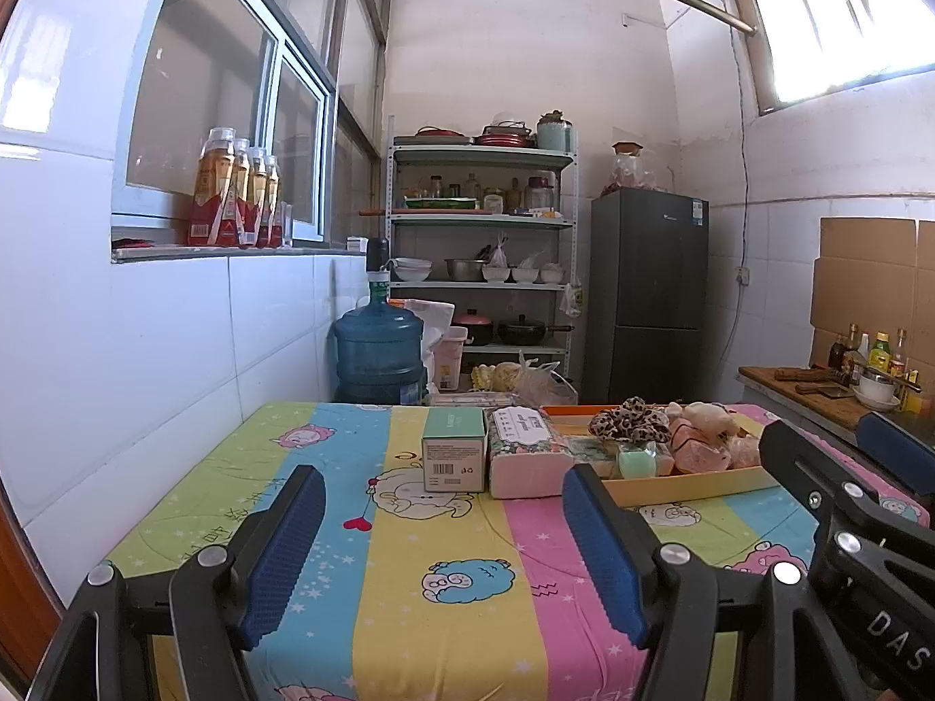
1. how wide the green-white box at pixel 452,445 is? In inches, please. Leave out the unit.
2.6
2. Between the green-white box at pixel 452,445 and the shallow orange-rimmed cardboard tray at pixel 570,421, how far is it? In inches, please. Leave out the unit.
10.0
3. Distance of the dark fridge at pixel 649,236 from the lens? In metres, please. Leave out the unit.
1.881
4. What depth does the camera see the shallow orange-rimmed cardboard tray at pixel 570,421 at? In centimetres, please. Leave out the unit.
60.2
